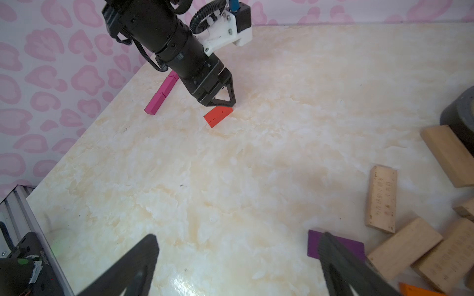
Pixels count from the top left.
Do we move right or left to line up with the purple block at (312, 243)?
Right
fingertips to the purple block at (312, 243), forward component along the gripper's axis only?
0.076 meters
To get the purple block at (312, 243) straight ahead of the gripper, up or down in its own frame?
Down
